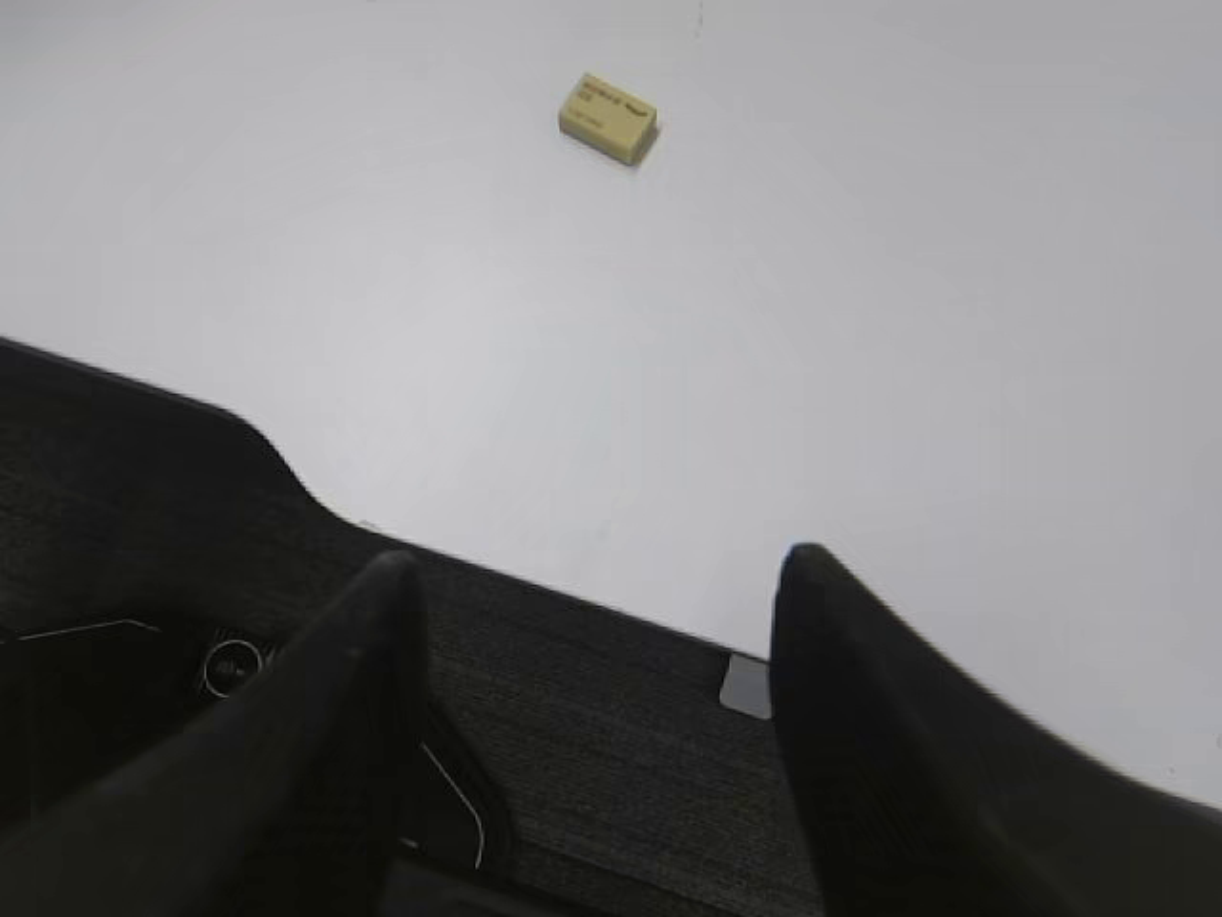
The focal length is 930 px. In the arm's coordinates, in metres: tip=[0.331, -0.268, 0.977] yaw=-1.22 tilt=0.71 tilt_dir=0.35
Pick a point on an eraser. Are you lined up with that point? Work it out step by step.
Eraser: at (600, 113)
Spot straight below the gripper: (593, 688)
Gap right in the picture ≈ 0.003 m
Gap up in the picture ≈ 0.200 m
Picture right, in the arm's axes = (cos(yaw), sin(yaw)) = (cos(-1.22), sin(-1.22)) = (0.344, -0.939)
Picture up, in the arm's axes = (-sin(yaw), cos(yaw)) = (0.939, 0.344)
Move = gap right · picture right + gap up · picture up = 0.003 · (0.344, -0.939) + 0.200 · (0.939, 0.344) = (0.189, 0.066) m
Target = tip + move = (0.331, -0.268) + (0.189, 0.066) = (0.520, -0.202) m
Length of the move = √(0.189² + 0.066²) = 0.200 m
Lined up (within 0.02 m)? 0.200 ≥ 0.02, so no
